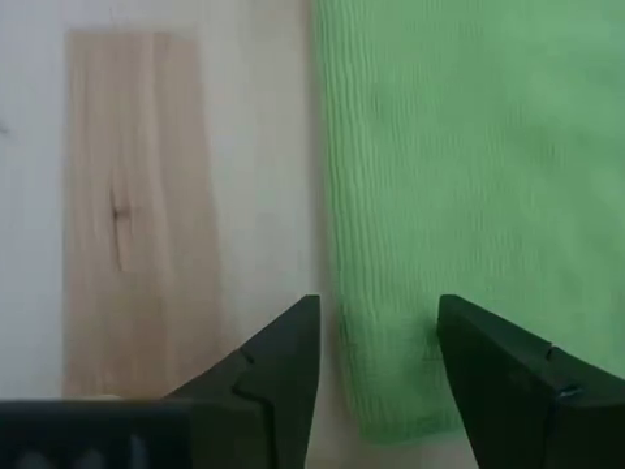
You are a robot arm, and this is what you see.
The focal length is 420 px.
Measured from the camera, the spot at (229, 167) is 12.7 cm away.
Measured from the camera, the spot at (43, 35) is 13.0 cm away.
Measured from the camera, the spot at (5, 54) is 12.7 cm away.
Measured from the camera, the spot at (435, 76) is 14.0 cm away.
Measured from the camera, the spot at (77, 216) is 11.8 cm away.
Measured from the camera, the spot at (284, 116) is 13.3 cm away.
